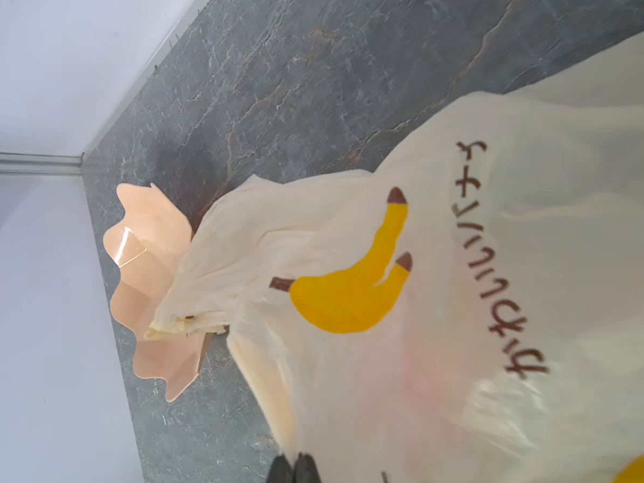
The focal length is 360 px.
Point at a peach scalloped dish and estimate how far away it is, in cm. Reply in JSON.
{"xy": [148, 294], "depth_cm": 53.0}
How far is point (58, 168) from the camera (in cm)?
74.1
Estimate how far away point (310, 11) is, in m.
0.297
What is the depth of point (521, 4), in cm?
20.0
